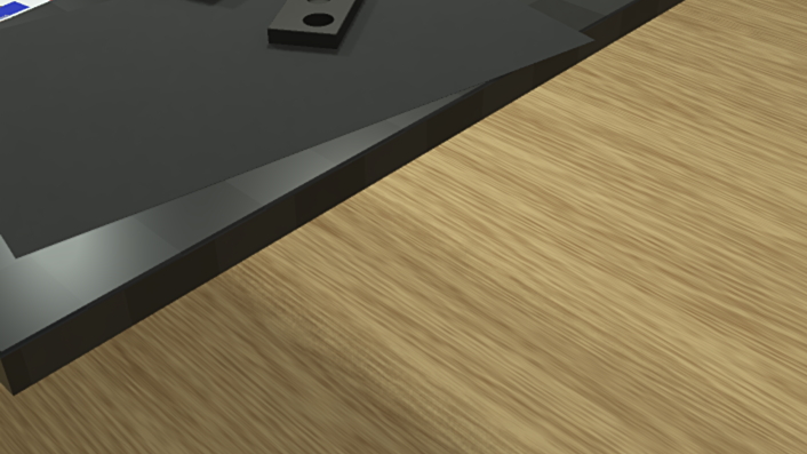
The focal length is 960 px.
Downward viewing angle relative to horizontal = 38°
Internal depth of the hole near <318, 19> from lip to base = 1 centimeter
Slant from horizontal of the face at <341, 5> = 0°
